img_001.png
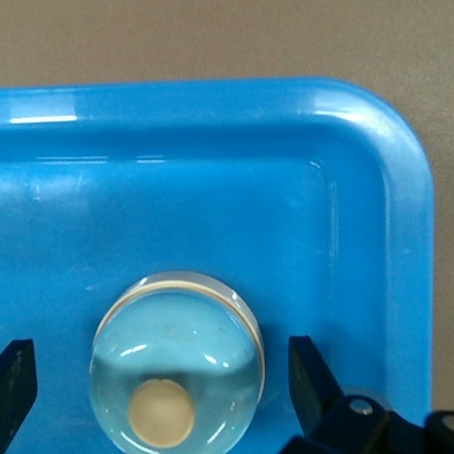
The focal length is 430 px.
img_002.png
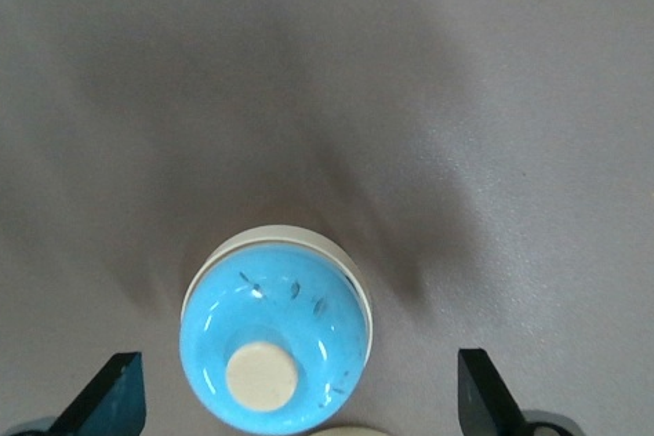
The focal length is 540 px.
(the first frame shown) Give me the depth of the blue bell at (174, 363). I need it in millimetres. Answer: about 131 millimetres
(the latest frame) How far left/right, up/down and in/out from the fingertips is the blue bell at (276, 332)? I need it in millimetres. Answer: left 6 millimetres, up 16 millimetres and back 16 millimetres
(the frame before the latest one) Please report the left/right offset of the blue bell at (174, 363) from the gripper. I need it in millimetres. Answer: right 5 millimetres
